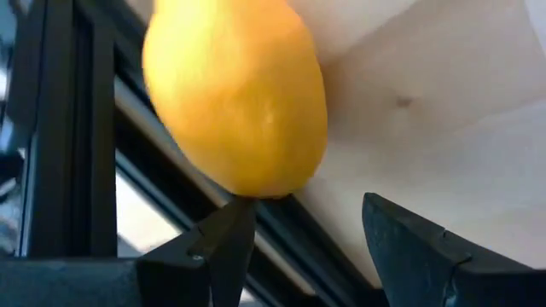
If a cover slid in from the right edge of the image, would the yellow lemon @ (235, 94) be hidden after or before the black frame rail @ (68, 129)?
Before.
If a scanner swept across the photo starting from its right edge, which would it reach first, the yellow lemon @ (235, 94) or the black frame rail @ (68, 129)?
The yellow lemon.
